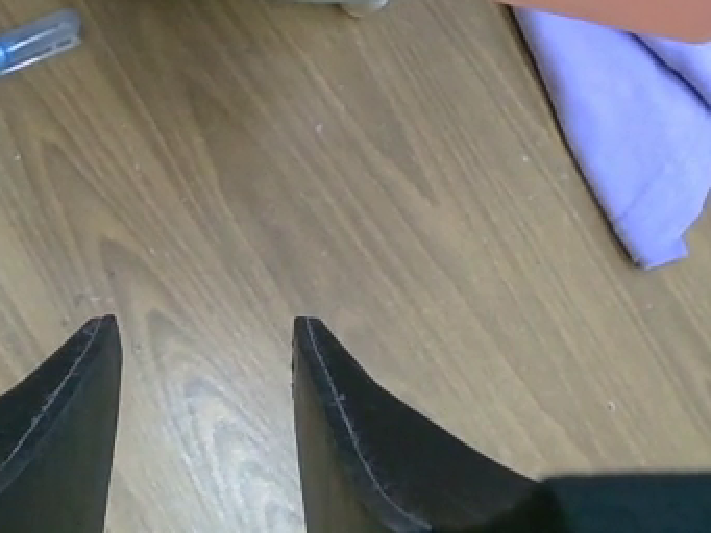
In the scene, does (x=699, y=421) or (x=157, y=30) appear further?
(x=699, y=421)

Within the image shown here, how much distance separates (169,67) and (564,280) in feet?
0.674

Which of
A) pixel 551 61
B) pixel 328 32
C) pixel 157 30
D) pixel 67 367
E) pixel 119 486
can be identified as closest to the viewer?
pixel 67 367

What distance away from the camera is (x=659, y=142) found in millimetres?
406

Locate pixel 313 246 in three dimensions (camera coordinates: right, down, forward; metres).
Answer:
(-0.018, -0.009, 0.352)

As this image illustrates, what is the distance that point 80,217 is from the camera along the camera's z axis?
31.4 centimetres

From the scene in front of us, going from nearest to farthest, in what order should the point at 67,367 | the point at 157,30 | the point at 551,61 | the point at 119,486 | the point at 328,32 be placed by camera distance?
the point at 67,367 → the point at 119,486 → the point at 157,30 → the point at 328,32 → the point at 551,61

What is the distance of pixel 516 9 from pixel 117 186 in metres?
0.208

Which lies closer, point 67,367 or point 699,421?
point 67,367

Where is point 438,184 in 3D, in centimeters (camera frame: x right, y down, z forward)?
(3.7, -3.8, 37.9)

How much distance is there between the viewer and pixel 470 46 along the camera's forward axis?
1.295ft

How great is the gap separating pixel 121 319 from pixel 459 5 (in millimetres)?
218

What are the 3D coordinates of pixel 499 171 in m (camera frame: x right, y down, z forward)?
(0.066, -0.044, 0.392)

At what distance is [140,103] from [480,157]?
0.520ft

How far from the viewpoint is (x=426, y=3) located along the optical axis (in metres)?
0.388

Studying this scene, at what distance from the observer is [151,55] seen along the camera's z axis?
0.333 m

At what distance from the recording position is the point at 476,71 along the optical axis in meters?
0.394

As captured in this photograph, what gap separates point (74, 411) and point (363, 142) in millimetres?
278

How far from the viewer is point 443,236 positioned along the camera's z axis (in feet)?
1.236

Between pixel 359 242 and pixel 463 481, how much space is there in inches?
11.16

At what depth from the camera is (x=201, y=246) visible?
333 millimetres

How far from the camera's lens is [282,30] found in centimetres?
35.8
